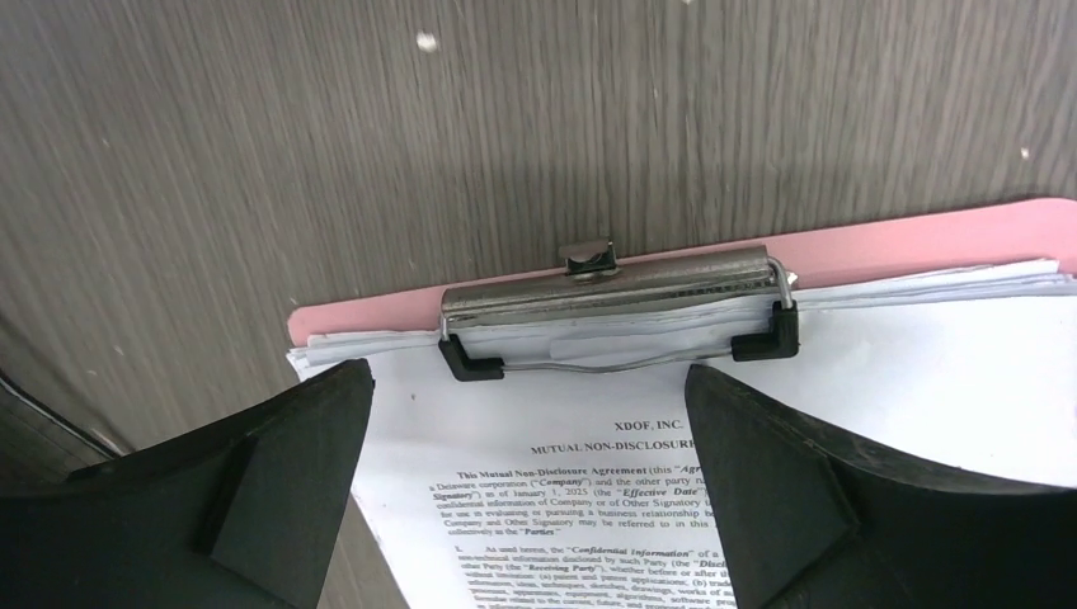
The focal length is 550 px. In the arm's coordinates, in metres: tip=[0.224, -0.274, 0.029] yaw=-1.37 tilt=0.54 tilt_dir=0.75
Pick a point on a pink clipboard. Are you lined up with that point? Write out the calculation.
Pink clipboard: at (1015, 231)
Going straight down, the gripper lands at: (538, 354)
Gap right in the image ~ 0.107 m
Gap up in the image ~ 0.045 m
Image right, in the arm's axes = (cos(yaw), sin(yaw)) = (cos(-1.37), sin(-1.37)) = (0.199, -0.980)
Image up, in the arm's axes = (-sin(yaw), cos(yaw)) = (0.980, 0.199)
Move = gap right * image right + gap up * image up = 0.107 * (0.199, -0.980) + 0.045 * (0.980, 0.199) = (0.065, -0.096) m
Target = tip + move = (0.224, -0.274) + (0.065, -0.096) = (0.289, -0.370) m
Distance to move = sqrt(0.065**2 + (-0.096)**2) = 0.116 m
Lined up (within 0.02 m)? 0.116 >= 0.02, so no
